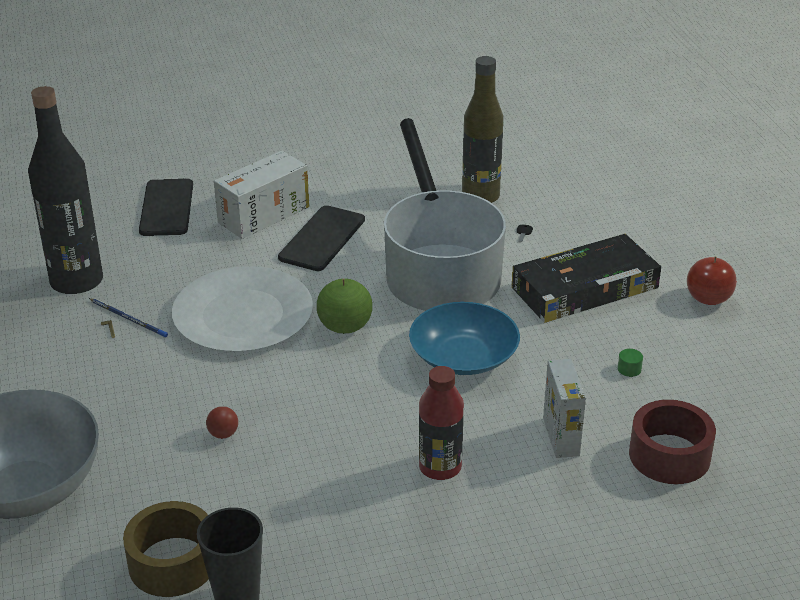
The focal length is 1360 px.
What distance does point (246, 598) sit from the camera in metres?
1.449

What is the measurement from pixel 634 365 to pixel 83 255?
77.1 cm

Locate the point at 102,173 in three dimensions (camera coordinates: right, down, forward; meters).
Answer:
(-0.478, -0.203, 2.190)

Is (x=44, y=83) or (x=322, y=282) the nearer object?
(x=322, y=282)

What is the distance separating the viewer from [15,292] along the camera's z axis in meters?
1.932

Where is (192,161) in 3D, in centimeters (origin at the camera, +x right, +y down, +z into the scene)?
(-33.8, -22.6, 221.9)

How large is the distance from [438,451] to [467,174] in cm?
62.0

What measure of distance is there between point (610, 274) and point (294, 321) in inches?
17.45

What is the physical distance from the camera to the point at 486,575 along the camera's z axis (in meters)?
1.507

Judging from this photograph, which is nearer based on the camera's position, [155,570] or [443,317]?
[155,570]

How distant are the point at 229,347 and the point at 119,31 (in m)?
1.032

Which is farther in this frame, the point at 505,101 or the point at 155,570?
the point at 505,101

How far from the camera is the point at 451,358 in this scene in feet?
5.919

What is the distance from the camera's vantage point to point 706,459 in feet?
5.302

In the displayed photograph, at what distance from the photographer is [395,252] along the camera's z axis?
1.871 meters

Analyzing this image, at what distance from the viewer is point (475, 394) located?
1752mm

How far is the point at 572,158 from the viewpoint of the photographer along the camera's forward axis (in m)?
2.222
